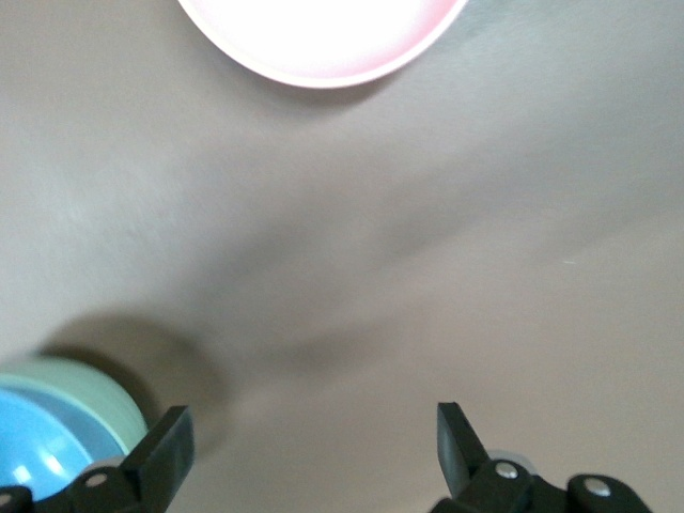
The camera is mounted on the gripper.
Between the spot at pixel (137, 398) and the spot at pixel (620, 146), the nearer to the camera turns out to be the spot at pixel (620, 146).
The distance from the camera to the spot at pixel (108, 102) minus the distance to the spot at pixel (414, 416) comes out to -7 centimetres.
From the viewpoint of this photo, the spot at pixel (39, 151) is 24 centimetres away.
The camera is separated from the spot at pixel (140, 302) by 27 centimetres.
